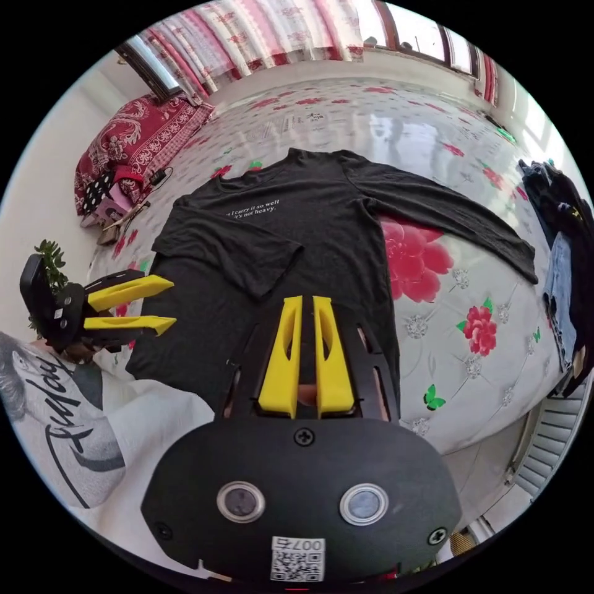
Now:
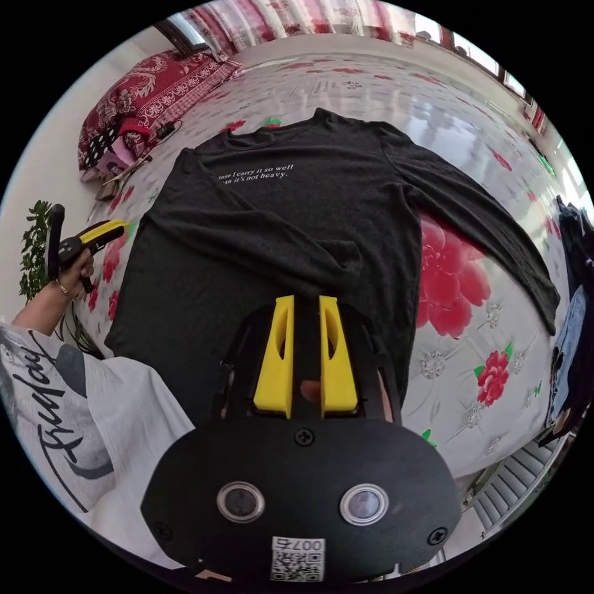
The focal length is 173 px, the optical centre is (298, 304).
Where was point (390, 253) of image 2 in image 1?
[361, 251]
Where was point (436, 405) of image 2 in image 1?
[431, 361]
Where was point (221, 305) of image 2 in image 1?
[238, 313]
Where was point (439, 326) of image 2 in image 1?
[413, 296]
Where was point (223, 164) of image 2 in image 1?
[220, 206]
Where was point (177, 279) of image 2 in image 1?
[197, 301]
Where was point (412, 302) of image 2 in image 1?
[385, 282]
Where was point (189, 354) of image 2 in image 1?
[214, 360]
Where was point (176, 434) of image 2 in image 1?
hidden
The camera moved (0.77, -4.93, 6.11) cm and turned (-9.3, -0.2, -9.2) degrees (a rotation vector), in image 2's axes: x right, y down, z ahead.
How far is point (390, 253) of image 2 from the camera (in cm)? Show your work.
Match in image 1: (361, 251)
Lens distortion: too large to triangulate
Depth ≈ 19.3 cm
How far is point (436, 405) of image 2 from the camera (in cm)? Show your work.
Match in image 1: (431, 361)
Lens distortion: too large to triangulate
Depth ≈ 15.9 cm
